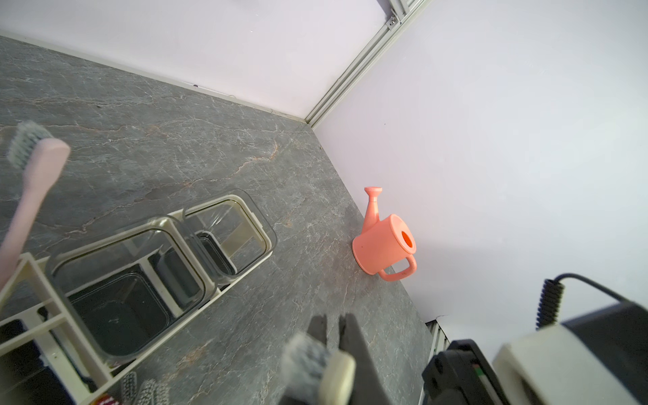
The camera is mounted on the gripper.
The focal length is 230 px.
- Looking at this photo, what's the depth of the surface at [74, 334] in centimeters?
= 12.0
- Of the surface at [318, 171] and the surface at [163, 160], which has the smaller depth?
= surface at [163, 160]
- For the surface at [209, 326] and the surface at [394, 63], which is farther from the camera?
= surface at [394, 63]
